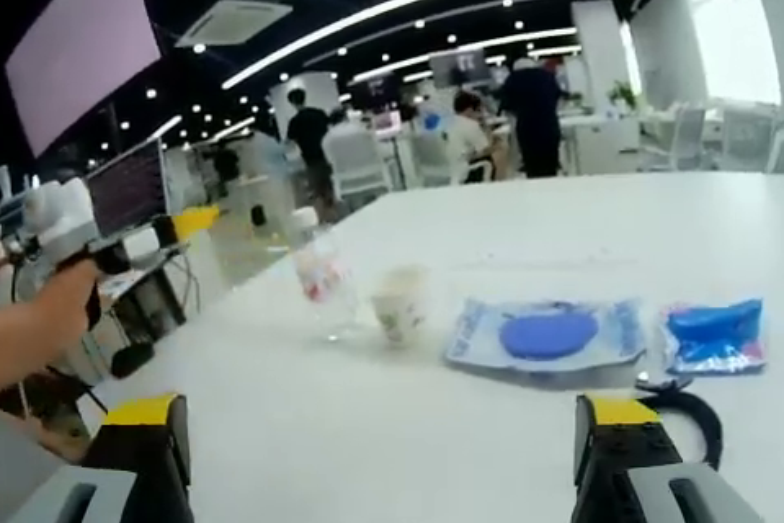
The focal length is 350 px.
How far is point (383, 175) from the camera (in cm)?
296.6
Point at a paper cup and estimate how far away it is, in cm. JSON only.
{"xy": [399, 304], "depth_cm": 37.4}
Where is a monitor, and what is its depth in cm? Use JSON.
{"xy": [128, 188], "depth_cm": 64.9}
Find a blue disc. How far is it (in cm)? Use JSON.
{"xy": [538, 337], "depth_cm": 32.7}
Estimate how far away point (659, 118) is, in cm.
209.7
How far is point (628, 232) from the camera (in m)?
0.508
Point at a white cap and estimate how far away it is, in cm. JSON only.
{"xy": [306, 218], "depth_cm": 41.6}
